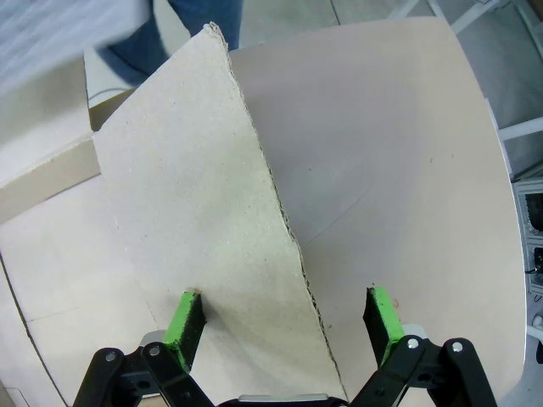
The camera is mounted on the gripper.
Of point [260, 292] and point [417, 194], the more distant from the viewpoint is point [417, 194].
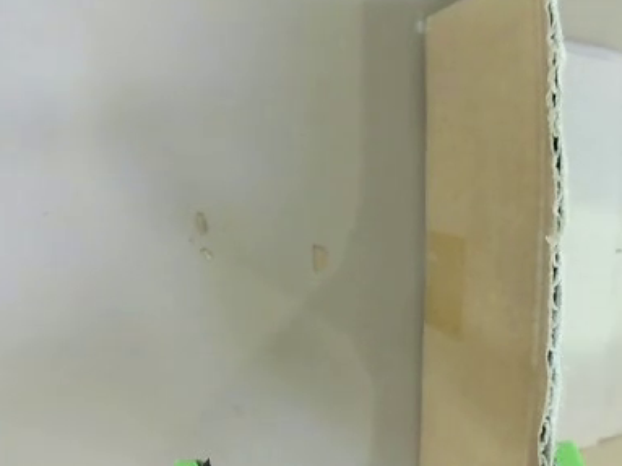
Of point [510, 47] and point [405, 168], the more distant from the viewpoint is point [405, 168].
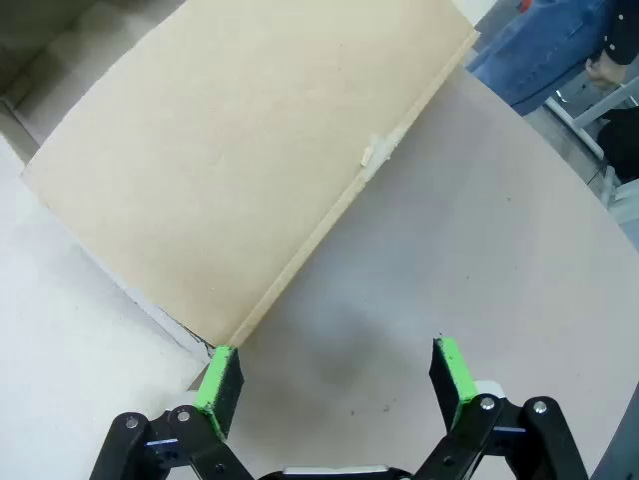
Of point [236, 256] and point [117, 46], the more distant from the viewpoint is point [117, 46].
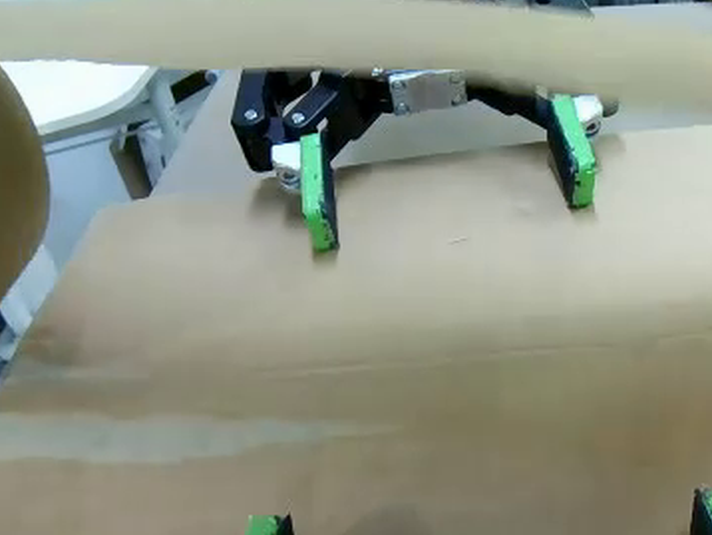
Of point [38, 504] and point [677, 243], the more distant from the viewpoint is point [677, 243].
